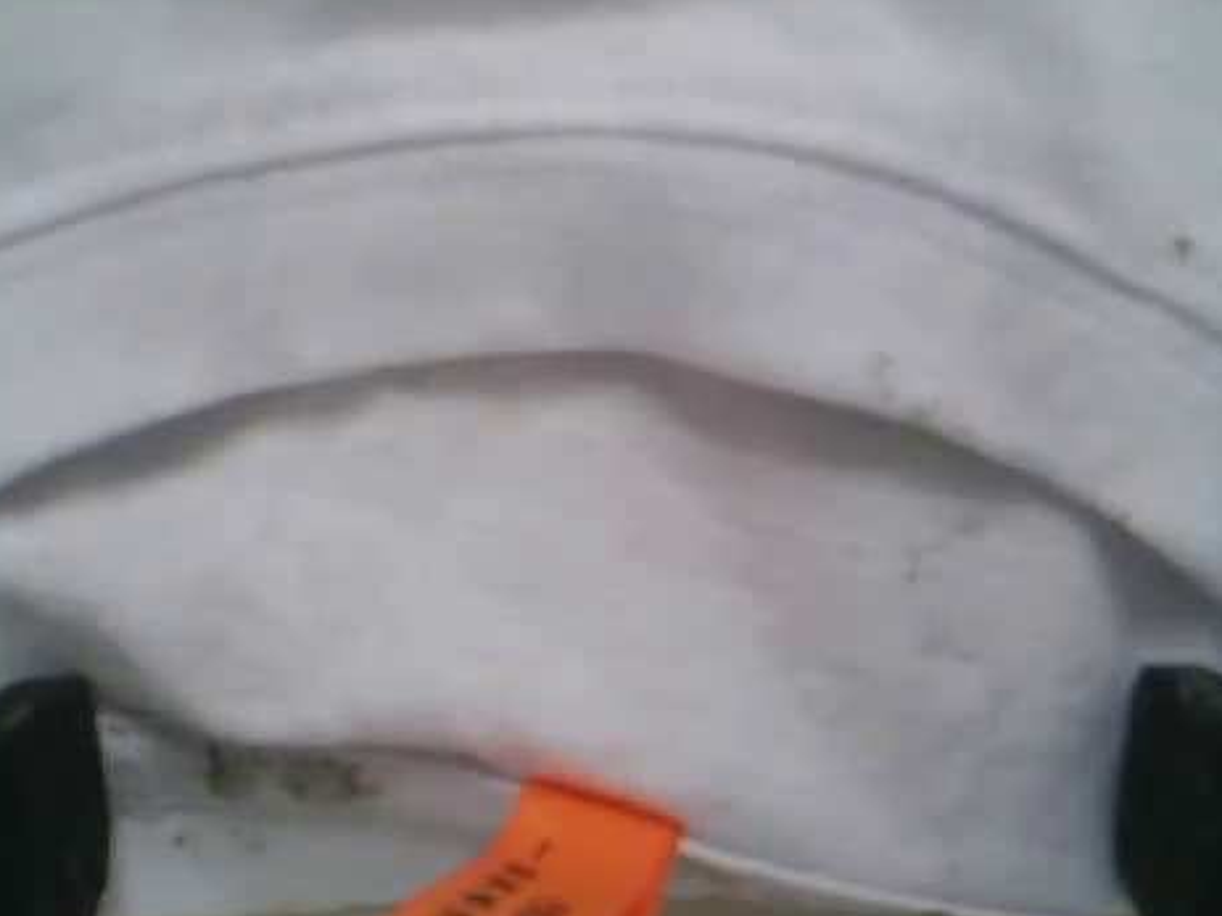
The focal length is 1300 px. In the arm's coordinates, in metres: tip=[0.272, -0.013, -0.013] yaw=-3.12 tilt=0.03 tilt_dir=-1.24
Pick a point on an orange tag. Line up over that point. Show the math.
Orange tag: at (566, 880)
Spot straight below the gripper: (618, 765)
Gap right in the picture ≈ -0.004 m
Gap up in the picture ≈ 0.001 m
Picture right, in the arm's axes = (cos(yaw), sin(yaw)) = (cos(-3.12), sin(-3.12)) = (-1.000, -0.022)
Picture up, in the arm's axes = (-sin(yaw), cos(yaw)) = (0.022, -1.000)
Move = gap right × picture right + gap up × picture up = -0.004 × (-1.000, -0.022) + 0.001 × (0.022, -1.000) = (0.004, -0.001) m
Target = tip + move = (0.272, -0.013) + (0.004, -0.001) = (0.276, -0.014) m
Distance to move = √(0.004² + (-0.001)²) = 0.004 m
Lined up before moving (within 0.02 m)? 0.004 < 0.02, so yes
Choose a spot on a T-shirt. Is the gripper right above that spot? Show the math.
T-shirt: at (684, 326)
Spot straight below the gripper: (618, 765)
Gap right in the picture ≈ 0.005 m
Gap up in the picture ≈ 0.040 m
Picture right, in the arm's axes = (cos(yaw), sin(yaw)) = (cos(-3.12), sin(-3.12)) = (-1.000, -0.022)
Picture up, in the arm's axes = (-sin(yaw), cos(yaw)) = (0.022, -1.000)
Move = gap right × picture right + gap up × picture up = 0.005 × (-1.000, -0.022) + 0.040 × (0.022, -1.000) = (-0.004, -0.040) m
Target = tip + move = (0.272, -0.013) + (-0.004, -0.040) = (0.268, -0.053) m
Distance to move = √((-0.004)² + (-0.040)²) = 0.040 m
Lined up (within 0.02 m)? 0.040 ≥ 0.02, so no
